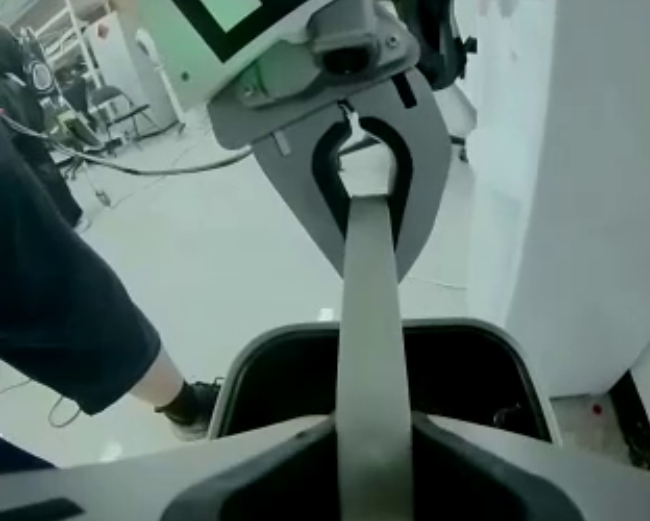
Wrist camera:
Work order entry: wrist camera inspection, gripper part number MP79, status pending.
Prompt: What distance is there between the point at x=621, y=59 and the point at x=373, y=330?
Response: 282 mm

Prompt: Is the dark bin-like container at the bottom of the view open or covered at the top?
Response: Open at the top

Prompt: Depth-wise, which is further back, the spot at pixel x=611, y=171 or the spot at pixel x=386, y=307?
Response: the spot at pixel x=611, y=171

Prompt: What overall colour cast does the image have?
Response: A slight green tint

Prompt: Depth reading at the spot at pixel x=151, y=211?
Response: 1717 mm

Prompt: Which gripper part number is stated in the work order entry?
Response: MP79

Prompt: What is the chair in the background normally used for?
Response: It is normally used for sitting on.

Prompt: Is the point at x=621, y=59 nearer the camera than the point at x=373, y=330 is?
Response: no

